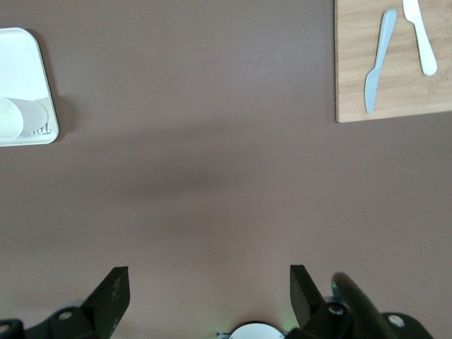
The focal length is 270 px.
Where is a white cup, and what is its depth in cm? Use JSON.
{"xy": [22, 116], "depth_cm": 48.2}
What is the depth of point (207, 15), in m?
0.493
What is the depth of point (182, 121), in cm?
55.1
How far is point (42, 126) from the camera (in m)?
0.560
